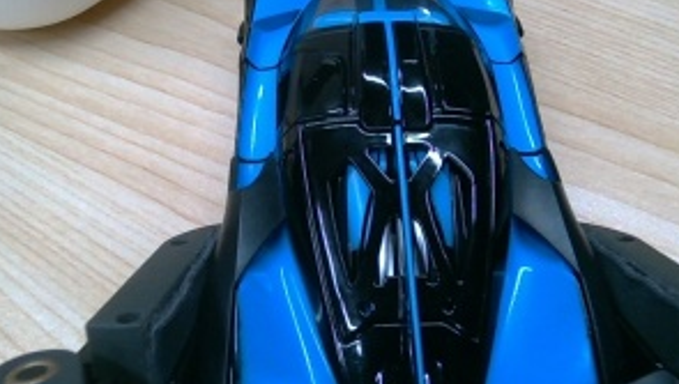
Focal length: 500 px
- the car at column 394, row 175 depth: 7.8 cm
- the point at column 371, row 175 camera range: 7.8 cm
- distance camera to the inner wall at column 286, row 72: Not in frame
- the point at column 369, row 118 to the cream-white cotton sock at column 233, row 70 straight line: Not in frame
